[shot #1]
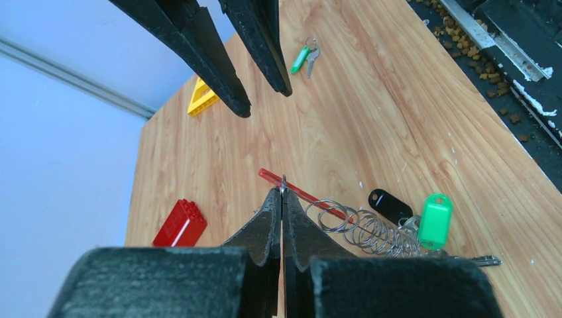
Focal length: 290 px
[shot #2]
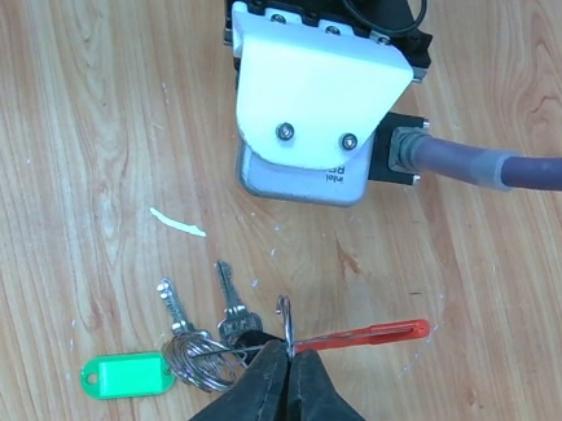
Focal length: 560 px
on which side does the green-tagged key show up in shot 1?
right
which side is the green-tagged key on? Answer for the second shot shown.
left
